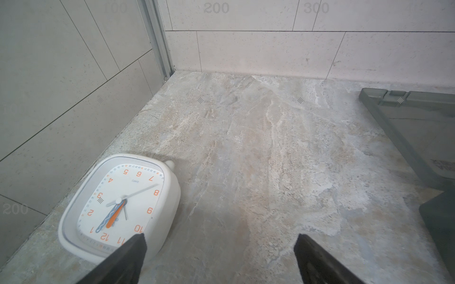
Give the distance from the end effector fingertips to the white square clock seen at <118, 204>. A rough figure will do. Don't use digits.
four inches
